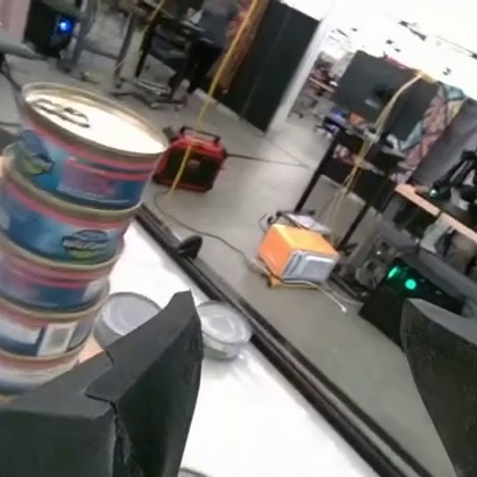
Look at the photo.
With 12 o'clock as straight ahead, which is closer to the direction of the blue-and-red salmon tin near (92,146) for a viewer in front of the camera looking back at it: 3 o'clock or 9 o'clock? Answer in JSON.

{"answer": "3 o'clock"}

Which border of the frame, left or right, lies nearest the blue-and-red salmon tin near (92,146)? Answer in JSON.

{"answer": "left"}

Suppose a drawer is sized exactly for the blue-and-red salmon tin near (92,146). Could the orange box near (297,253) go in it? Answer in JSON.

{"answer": "no"}

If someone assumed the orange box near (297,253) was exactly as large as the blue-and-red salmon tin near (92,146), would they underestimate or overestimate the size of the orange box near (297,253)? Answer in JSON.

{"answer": "underestimate"}

